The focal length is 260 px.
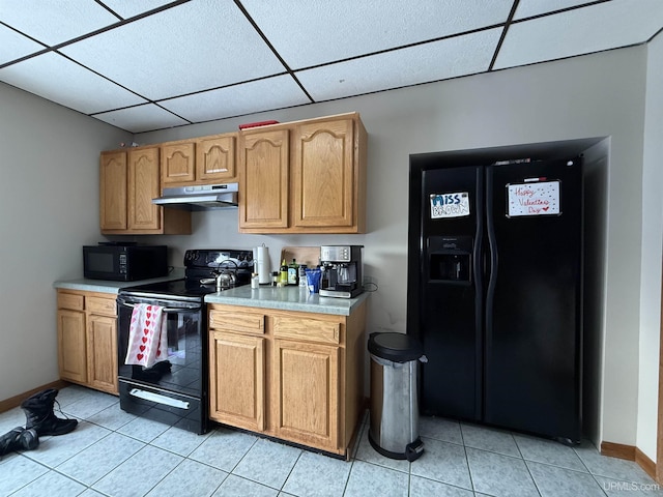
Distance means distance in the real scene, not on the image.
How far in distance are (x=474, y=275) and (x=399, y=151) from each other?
1068 millimetres

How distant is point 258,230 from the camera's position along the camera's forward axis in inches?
82.4

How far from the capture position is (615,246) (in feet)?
5.24

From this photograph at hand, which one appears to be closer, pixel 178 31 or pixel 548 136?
pixel 178 31

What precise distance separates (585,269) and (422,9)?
6.48 feet

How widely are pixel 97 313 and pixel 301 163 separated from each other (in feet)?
6.73

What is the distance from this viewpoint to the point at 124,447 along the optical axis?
5.45 ft

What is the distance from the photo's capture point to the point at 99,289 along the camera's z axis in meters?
2.10

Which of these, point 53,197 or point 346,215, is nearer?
point 346,215

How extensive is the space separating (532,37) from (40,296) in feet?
13.2

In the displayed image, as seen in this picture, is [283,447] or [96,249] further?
[96,249]

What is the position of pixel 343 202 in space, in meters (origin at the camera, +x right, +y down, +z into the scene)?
(0.08, -0.32, 1.85)

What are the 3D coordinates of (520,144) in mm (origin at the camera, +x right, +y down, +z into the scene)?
(1291, -711, 1800)

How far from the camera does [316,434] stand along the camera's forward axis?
1.58 m

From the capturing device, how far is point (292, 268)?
7.18 ft

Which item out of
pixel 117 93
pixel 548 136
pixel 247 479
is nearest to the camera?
pixel 247 479

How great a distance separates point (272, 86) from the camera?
2.00 metres

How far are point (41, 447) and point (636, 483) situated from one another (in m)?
3.47

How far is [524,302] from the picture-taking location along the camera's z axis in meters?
1.70

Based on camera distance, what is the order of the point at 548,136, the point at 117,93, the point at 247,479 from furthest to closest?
the point at 117,93, the point at 548,136, the point at 247,479

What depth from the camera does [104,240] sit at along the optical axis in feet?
8.89

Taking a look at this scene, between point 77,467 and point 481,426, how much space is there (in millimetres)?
2547

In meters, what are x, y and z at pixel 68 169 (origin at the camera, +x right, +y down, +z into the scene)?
(-2.38, -0.72, 2.39)
